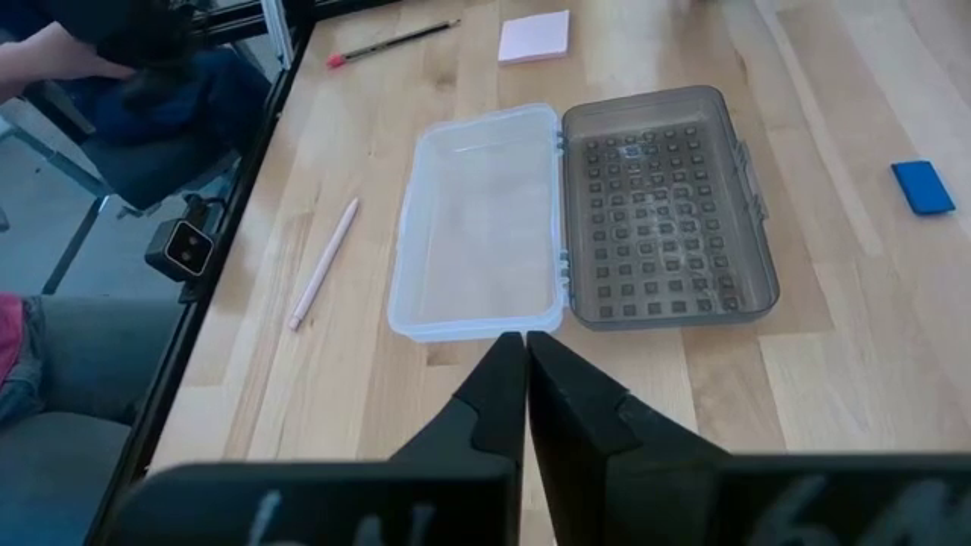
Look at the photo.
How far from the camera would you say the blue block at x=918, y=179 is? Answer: 0.360 m
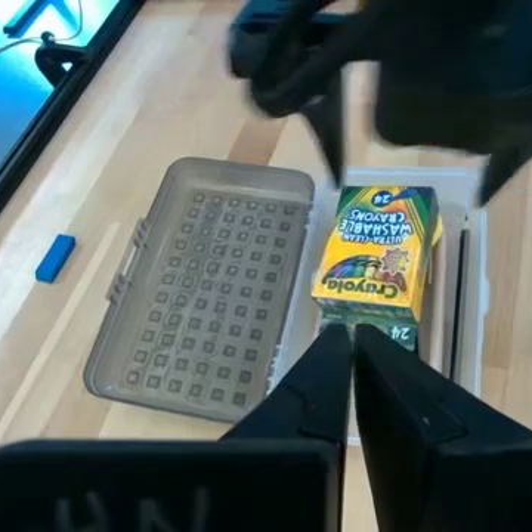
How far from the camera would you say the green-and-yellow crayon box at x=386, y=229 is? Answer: 0.312 m
